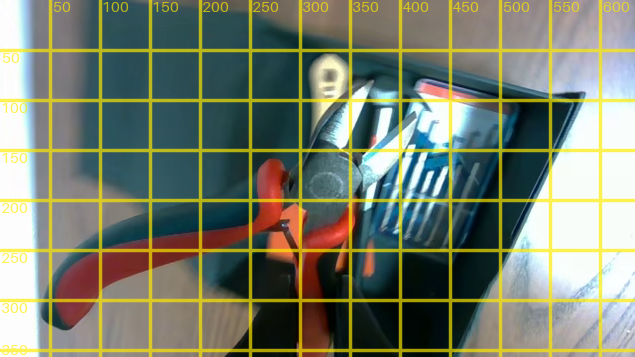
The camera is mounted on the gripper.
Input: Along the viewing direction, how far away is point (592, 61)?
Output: About 216mm.
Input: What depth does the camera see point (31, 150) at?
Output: About 385mm.
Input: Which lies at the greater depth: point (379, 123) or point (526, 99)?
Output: Point (379, 123).
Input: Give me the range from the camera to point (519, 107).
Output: About 227mm.
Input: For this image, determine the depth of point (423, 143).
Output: About 250mm.
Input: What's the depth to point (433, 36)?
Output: About 240mm.
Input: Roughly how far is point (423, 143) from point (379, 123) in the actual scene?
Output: About 37mm.
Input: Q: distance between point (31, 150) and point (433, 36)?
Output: About 463mm.
